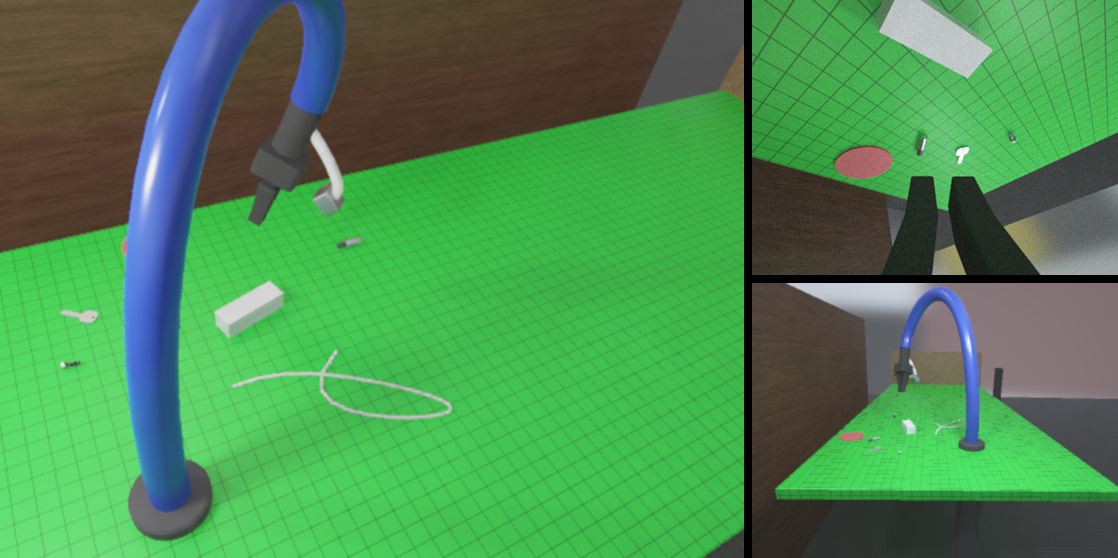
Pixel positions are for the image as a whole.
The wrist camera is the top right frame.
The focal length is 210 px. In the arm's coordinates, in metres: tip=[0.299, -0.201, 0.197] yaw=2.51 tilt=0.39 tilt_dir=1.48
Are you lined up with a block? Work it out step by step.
Block: pixel (929, 29)
Spot straight below the gripper: (889, 30)
Offset right in the image: about 0.028 m
Offset up in the image: about 0.011 m
Image right, in the arm's axes = (cos(yaw), sin(yaw)) = (cos(2.51), sin(2.51)) = (-0.807, 0.590)
Image up, in the arm's axes = (-sin(yaw), cos(yaw)) = (-0.590, -0.807)
Move = offset right * image right + offset up * image up = 0.028 * (-0.807, 0.590) + 0.011 * (-0.590, -0.807) = (-0.029, 0.008) m
New position = tip + move = (0.299, -0.201) + (-0.029, 0.008) = (0.270, -0.193) m
Length of the move = sqrt((-0.029)^2 + 0.008^2) = 0.030 m
Lined up (within 0.02 m)? 0.030 >= 0.02, so no
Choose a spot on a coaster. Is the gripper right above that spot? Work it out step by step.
Coaster: pixel (863, 161)
Spot straight below the gripper: (889, 30)
Offset right in the image: about -0.058 m
Offset up in the image: about -0.193 m
Image right, in the arm's axes = (cos(yaw), sin(yaw)) = (cos(2.51), sin(2.51)) = (-0.807, 0.590)
Image up, in the arm's axes = (-sin(yaw), cos(yaw)) = (-0.590, -0.807)
Move = offset right * image right + offset up * image up = -0.058 * (-0.807, 0.590) + (-0.193) * (-0.590, -0.807) = (0.161, 0.122) m
New position = tip + move = (0.299, -0.201) + (0.161, 0.122) = (0.460, -0.079) m
Length of the move = sqrt(0.161^2 + 0.122^2) = 0.202 m
Lined up (within 0.02 m)? 0.202 >= 0.02, so no
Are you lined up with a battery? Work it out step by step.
Battery: pixel (921, 144)
Spot straight below the gripper: (889, 30)
Offset right in the image: about 0.034 m
Offset up in the image: about -0.165 m
Image right, in the arm's axes = (cos(yaw), sin(yaw)) = (cos(2.51), sin(2.51)) = (-0.807, 0.590)
Image up, in the arm's axes = (-sin(yaw), cos(yaw)) = (-0.590, -0.807)
Move = offset right * image right + offset up * image up = 0.034 * (-0.807, 0.590) + (-0.165) * (-0.590, -0.807) = (0.070, 0.153) m
New position = tip + move = (0.299, -0.201) + (0.070, 0.153) = (0.369, -0.048) m
Length of the move = sqrt(0.070^2 + 0.153^2) = 0.168 m
Lined up (within 0.02 m)? 0.168 >= 0.02, so no
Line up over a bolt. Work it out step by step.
Bolt: pixel (1012, 137)
Spot straight below the gripper: (889, 30)
Offset right in the image: about 0.189 m
Offset up in the image: about -0.191 m
Image right, in the arm's axes = (cos(yaw), sin(yaw)) = (cos(2.51), sin(2.51)) = (-0.807, 0.590)
Image up, in the arm's axes = (-sin(yaw), cos(yaw)) = (-0.590, -0.807)
Move = offset right * image right + offset up * image up = 0.189 * (-0.807, 0.590) + (-0.191) * (-0.590, -0.807) = (-0.040, 0.266) m
New position = tip + move = (0.299, -0.201) + (-0.040, 0.266) = (0.259, 0.065) m
Length of the move = sqrt((-0.040)^2 + 0.266^2) = 0.269 m
Lined up before the move (within 0.02 m)? 0.269 >= 0.02, so no
